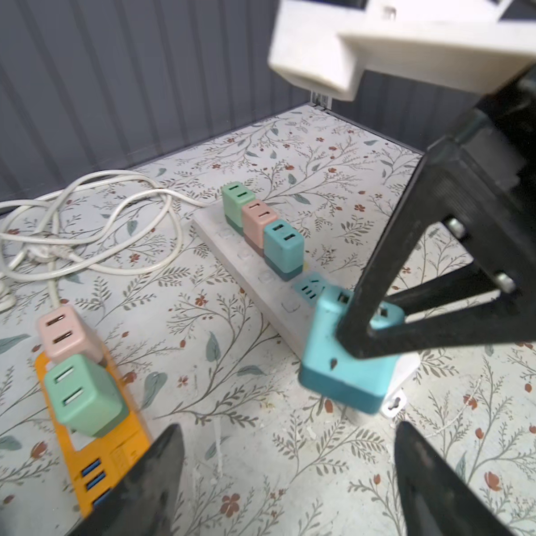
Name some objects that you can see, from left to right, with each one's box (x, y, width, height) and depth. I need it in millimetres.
- orange power strip: [34, 348, 117, 169], 207 mm
- pink plug adapter: [37, 305, 67, 59], 222 mm
- green plug adapter: [44, 354, 84, 83], 191 mm
- white power strip: [192, 202, 228, 216], 292 mm
- pink plug adapter: [241, 201, 38, 55], 315 mm

